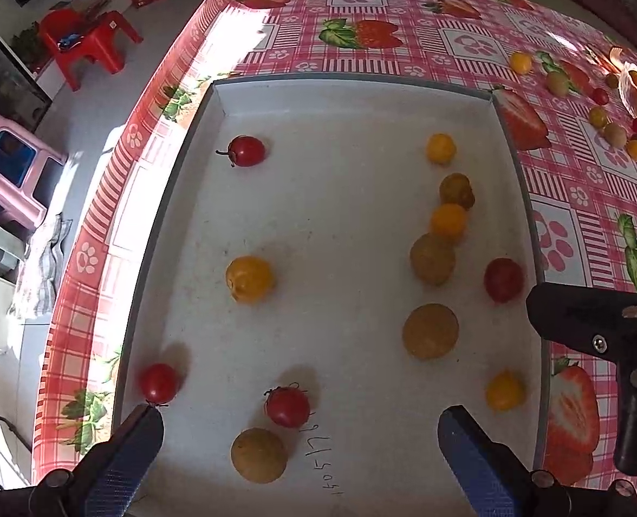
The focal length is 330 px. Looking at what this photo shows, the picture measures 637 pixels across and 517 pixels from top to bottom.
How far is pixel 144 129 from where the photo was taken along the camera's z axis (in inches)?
8.12

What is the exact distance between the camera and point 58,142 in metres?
1.179

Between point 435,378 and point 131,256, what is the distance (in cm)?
19.1

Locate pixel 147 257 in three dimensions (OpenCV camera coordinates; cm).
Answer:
(-9.1, -0.3, 16.2)

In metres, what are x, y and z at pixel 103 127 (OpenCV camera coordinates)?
(-0.903, -0.609, 1.152)

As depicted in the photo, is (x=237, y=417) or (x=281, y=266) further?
(x=281, y=266)

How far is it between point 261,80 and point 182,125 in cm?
7.1

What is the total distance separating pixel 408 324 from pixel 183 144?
0.170m

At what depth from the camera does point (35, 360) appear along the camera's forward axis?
0.750 meters

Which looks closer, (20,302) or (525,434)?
(525,434)

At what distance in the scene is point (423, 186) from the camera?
0.204m

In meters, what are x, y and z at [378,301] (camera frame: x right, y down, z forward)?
(0.032, 0.022, 0.174)

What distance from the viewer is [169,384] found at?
15.1 cm

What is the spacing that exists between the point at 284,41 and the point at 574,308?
34.6 cm

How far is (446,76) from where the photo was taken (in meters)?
0.258

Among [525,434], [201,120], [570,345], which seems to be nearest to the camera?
[570,345]

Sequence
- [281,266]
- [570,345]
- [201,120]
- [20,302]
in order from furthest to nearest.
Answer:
[20,302], [201,120], [281,266], [570,345]

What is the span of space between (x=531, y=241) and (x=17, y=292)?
140.8 centimetres

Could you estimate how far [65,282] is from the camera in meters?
0.141

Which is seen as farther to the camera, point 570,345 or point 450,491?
point 450,491

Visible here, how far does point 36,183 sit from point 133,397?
1339 millimetres

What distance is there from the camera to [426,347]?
0.145m

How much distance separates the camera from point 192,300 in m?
0.183
